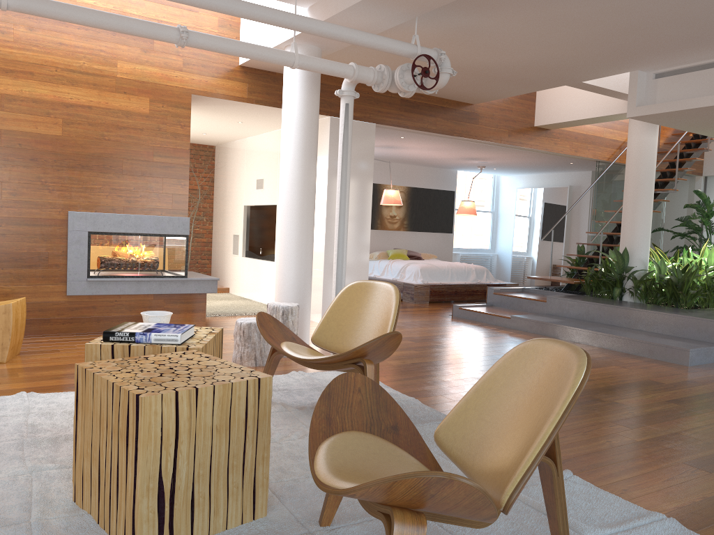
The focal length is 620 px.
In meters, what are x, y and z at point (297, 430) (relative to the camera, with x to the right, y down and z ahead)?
(-0.31, 0.84, 3.18)

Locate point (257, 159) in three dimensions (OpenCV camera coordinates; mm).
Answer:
(-1341, -1463, 8345)

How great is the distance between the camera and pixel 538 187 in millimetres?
12340

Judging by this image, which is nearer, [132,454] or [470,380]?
[132,454]

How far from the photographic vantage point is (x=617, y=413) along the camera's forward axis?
3809mm

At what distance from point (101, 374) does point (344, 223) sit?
3129mm

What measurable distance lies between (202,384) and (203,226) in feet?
26.2

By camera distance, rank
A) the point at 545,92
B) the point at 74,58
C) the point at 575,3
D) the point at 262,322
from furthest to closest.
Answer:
the point at 545,92 > the point at 74,58 > the point at 575,3 > the point at 262,322

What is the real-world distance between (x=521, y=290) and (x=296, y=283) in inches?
162

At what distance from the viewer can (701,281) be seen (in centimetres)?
699

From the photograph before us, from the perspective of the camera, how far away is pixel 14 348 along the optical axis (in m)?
4.51

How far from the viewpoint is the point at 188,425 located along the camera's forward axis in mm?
1987

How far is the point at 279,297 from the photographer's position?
548 centimetres

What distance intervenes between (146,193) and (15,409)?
9.23 ft

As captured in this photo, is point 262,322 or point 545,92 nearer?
point 262,322

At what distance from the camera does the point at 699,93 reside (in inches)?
219

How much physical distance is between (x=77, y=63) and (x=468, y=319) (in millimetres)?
5110

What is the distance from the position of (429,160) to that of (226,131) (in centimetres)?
414

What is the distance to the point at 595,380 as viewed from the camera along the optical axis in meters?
4.70

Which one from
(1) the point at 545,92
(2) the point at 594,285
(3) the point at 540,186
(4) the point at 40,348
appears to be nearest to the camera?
(4) the point at 40,348

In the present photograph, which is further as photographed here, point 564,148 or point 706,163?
point 706,163

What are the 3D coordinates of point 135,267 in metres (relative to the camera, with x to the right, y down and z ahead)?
(-2.05, 0.00, 5.73)

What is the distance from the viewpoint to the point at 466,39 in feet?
17.2
